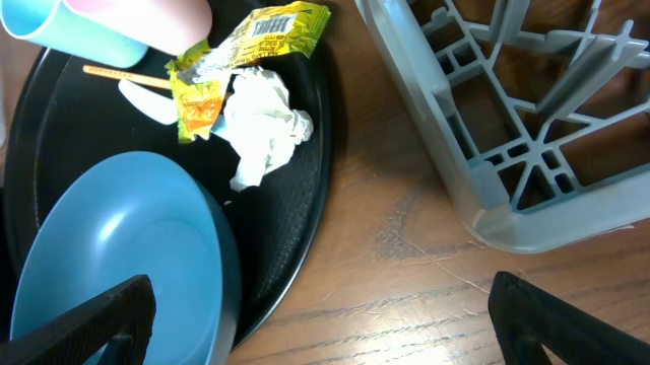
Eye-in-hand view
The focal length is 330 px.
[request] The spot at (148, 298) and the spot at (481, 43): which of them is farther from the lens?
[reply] The spot at (481, 43).
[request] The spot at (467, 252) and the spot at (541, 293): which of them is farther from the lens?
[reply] The spot at (467, 252).
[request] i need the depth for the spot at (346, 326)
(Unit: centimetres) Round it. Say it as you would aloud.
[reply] Twenty-two centimetres.
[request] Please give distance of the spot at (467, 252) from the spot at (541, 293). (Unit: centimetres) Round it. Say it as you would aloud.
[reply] Twelve centimetres.
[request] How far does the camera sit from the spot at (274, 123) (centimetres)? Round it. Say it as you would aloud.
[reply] Twenty-one centimetres.
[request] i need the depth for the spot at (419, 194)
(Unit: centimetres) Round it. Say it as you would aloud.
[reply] Twenty-one centimetres.
